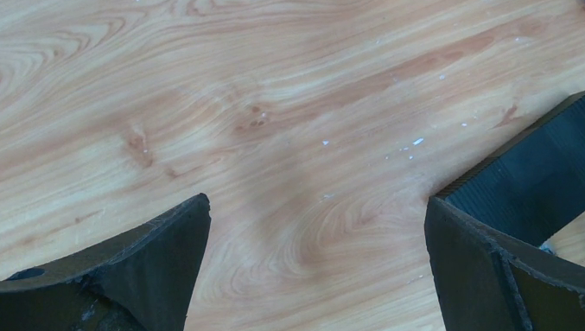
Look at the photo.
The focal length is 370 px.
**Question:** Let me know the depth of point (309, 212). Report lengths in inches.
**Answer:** 10.9 in

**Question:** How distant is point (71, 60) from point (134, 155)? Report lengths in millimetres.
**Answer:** 89 mm

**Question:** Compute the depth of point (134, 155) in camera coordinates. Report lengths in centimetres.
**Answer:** 28.7 cm

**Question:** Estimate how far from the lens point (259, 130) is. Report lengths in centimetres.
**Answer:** 28.4 cm

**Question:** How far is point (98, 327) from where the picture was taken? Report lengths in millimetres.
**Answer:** 77 mm

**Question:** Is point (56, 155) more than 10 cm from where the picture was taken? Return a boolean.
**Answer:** true

